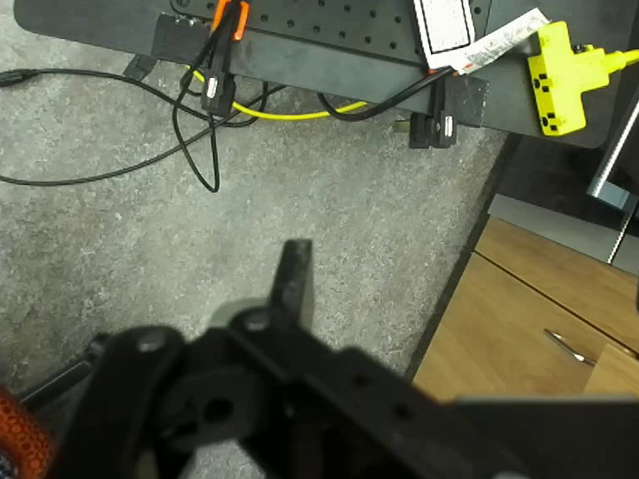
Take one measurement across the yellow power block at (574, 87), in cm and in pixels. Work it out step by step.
Real size: about 9.7 cm
Opposite edges: (557, 135), (590, 45)
Size in pixels = sqrt((590 - 557)^2 + (135 - 45)^2) = 96 px
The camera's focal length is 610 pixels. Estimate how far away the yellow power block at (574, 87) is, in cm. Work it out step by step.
Depth = focal length * real size / size in pixels = 610 * 9.7 / 96 = 61.6 cm
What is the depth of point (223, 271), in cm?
138.4
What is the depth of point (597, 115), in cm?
63.1
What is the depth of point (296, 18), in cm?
59.7
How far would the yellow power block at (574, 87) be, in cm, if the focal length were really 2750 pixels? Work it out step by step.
Depth = focal length * real size / size in pixels = 2750 * 9.7 / 96 = 277.9 cm
